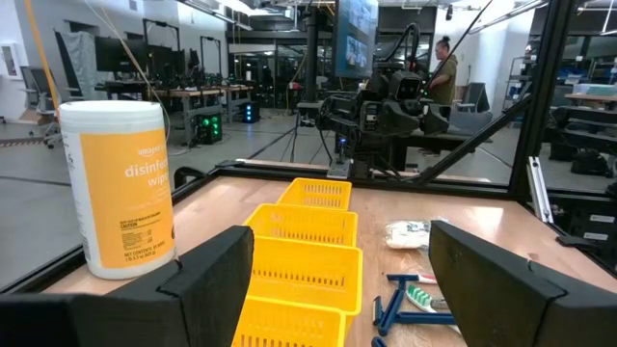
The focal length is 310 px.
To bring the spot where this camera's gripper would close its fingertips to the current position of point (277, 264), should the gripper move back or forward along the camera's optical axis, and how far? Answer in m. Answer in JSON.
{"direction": "forward", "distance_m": 0.294}

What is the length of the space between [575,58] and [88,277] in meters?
6.59

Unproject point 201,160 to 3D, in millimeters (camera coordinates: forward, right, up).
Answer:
(3780, -1334, 199)

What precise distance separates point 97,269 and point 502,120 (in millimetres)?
779

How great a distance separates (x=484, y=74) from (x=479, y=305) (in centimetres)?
561.6

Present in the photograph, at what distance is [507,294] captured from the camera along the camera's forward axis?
6.9cm

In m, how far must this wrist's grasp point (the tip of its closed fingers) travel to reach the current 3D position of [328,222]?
0.39

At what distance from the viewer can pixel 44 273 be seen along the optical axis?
37.6cm

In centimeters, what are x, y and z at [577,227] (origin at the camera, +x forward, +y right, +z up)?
(69.7, 60.2, -11.5)

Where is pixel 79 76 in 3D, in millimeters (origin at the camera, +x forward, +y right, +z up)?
(4482, -3361, 1457)

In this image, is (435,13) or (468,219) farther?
(435,13)

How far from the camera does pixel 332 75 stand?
1.27m

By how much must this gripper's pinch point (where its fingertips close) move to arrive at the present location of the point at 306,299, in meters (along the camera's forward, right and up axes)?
(0.260, -0.016, -0.126)

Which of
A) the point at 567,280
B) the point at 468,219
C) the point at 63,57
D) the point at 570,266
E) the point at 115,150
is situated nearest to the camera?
the point at 567,280

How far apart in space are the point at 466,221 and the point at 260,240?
1.363ft

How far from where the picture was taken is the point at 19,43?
4652 mm

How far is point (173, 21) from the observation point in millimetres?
5159

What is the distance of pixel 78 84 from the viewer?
4.46 m

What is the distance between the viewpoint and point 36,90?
4680 mm

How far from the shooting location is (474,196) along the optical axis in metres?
0.72

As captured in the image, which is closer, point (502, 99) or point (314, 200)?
point (314, 200)

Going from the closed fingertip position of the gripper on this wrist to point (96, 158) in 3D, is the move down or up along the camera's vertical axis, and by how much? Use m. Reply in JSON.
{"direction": "up", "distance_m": 0.039}

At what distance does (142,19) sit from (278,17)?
2177 millimetres

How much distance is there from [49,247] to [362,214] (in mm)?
2343

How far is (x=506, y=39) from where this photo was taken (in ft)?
14.86

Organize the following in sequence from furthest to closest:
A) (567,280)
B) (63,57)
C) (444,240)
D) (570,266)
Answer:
(63,57), (570,266), (444,240), (567,280)

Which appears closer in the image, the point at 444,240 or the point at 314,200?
the point at 444,240
